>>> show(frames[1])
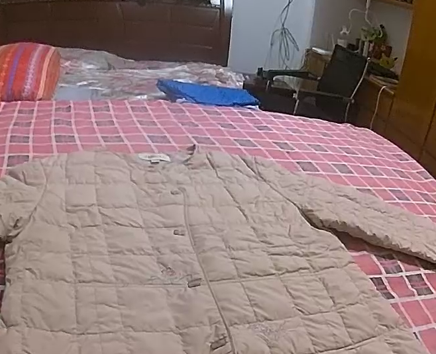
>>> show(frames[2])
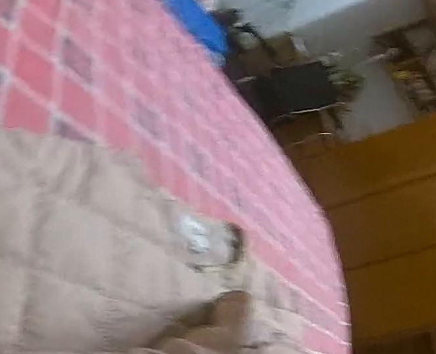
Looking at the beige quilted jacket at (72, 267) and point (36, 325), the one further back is the beige quilted jacket at (72, 267).
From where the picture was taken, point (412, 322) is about 1.6 m away.
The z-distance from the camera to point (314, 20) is 3.0 m.
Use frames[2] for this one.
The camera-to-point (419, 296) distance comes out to 1.7 m.
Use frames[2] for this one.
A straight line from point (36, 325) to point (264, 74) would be 2.4 m long.
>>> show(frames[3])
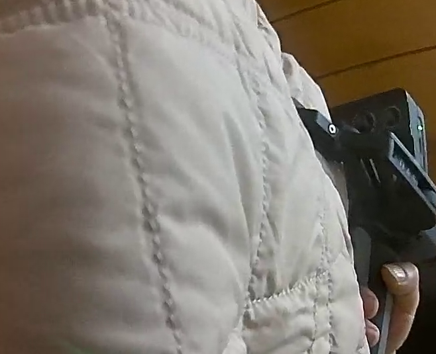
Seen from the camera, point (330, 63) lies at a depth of 1.8 m.
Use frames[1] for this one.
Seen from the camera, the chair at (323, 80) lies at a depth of 2.8 m.
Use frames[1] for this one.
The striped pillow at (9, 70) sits 1.6 m from the camera.
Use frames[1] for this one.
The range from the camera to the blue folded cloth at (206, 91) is 2.2 m.
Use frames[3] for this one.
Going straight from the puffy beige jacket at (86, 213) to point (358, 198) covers 0.2 m.
